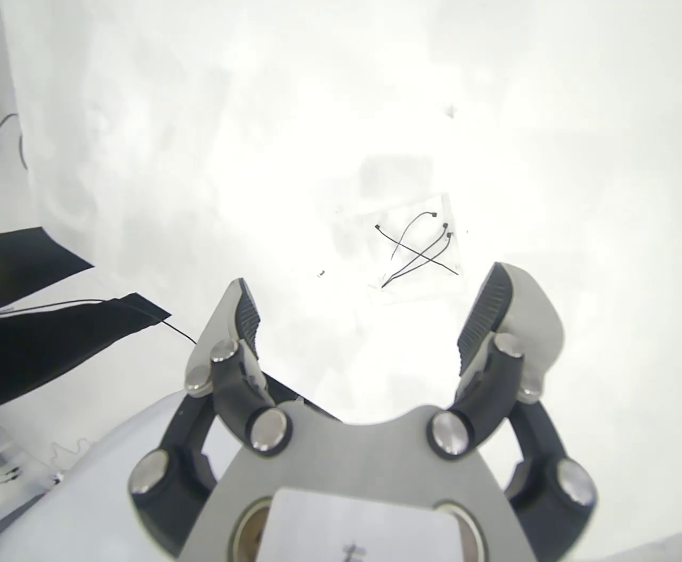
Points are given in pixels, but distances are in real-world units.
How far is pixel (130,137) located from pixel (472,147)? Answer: approximately 39.2 centimeters
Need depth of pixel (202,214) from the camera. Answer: approximately 30.0 centimeters
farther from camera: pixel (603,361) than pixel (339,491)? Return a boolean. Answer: true
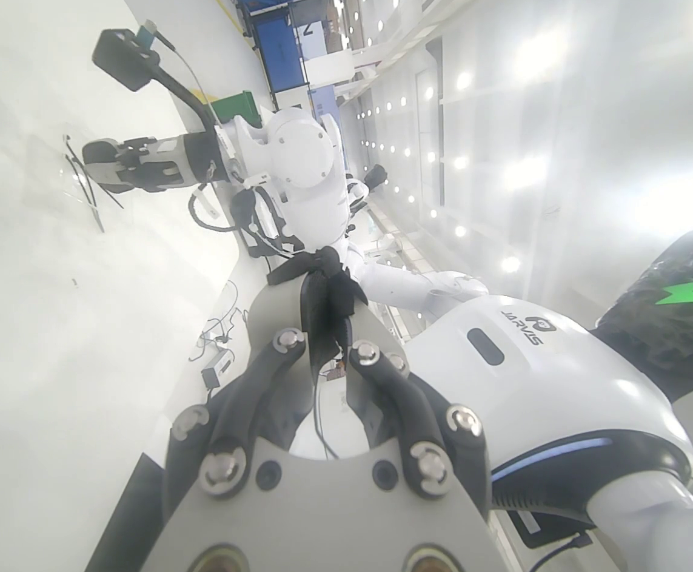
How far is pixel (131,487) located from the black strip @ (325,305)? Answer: approximately 42.5 centimeters
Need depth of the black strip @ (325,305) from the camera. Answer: approximately 13.1 centimeters
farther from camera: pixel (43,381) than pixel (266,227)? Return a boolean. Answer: false
